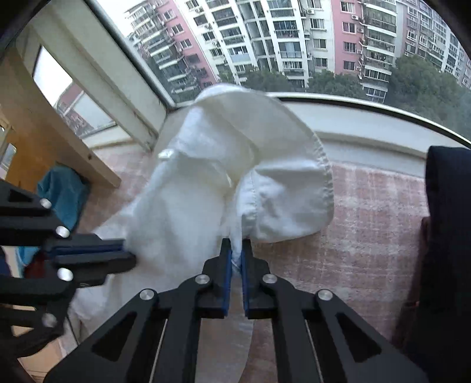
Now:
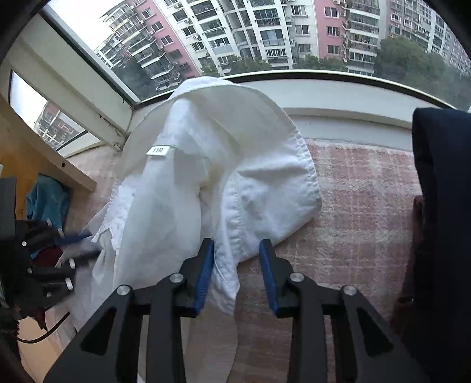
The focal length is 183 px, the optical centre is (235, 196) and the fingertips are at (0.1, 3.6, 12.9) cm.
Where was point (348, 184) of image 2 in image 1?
[369, 204]
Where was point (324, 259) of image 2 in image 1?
[347, 266]
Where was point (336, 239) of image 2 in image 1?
[357, 250]
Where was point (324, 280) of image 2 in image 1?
[345, 285]
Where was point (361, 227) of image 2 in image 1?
[377, 242]
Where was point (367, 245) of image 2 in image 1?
[381, 257]
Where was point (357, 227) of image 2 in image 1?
[374, 241]
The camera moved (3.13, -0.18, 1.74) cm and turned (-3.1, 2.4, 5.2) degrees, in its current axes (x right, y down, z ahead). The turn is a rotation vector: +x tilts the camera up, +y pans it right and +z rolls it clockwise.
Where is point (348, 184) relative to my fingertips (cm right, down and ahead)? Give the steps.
In image 1: (369, 204)
Lens distortion: too large to triangulate
Estimated depth ≈ 13.8 cm
Right of the camera ≈ 9.8 cm
Down from the camera ≈ -1.0 cm
Offset = (right, down, depth) − fingertips = (9.8, -1.0, 13.8) − (0.1, 3.6, 12.9) = (9.7, -4.6, 0.9) cm
Is that point where the fingertips would close? no
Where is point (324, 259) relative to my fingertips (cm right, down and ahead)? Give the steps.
In image 1: (347, 266)
Lens distortion: too large to triangulate
Estimated depth ≈ 12.6 cm
Right of the camera ≈ 7.0 cm
Down from the camera ≈ 4.9 cm
Offset = (right, down, depth) − fingertips = (7.0, 4.9, 12.6) − (0.1, 3.6, 12.9) = (6.9, 1.3, -0.3) cm
Is that point where the fingertips would close? no
